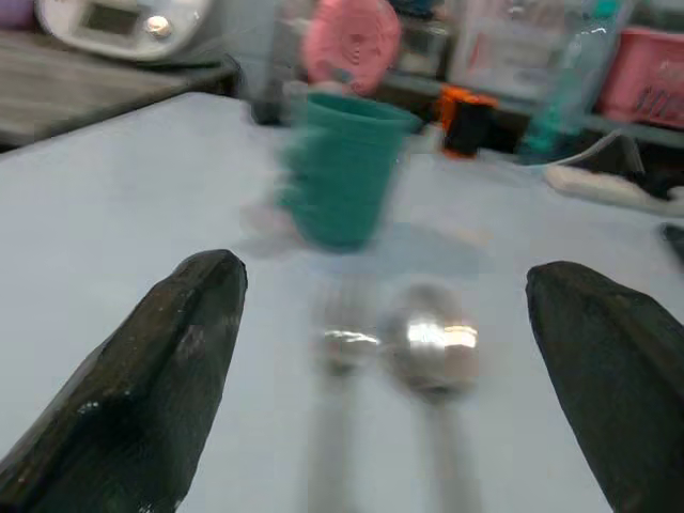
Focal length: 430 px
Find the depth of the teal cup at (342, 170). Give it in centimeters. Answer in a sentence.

The distance between the lens and the teal cup at (342, 170) is 27.3 centimeters.

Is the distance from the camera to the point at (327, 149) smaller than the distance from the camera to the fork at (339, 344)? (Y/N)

N

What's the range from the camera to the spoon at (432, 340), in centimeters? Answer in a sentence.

The spoon at (432, 340) has a depth from the camera of 23.3 centimeters.

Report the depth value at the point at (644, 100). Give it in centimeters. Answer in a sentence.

The camera is separated from the point at (644, 100) by 66.6 centimeters.

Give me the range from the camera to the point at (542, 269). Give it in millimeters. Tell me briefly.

The point at (542, 269) is at a depth of 96 millimeters.

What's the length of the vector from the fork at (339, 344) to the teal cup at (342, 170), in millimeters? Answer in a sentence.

The real-world distance between the fork at (339, 344) and the teal cup at (342, 170) is approximately 111 millimeters.

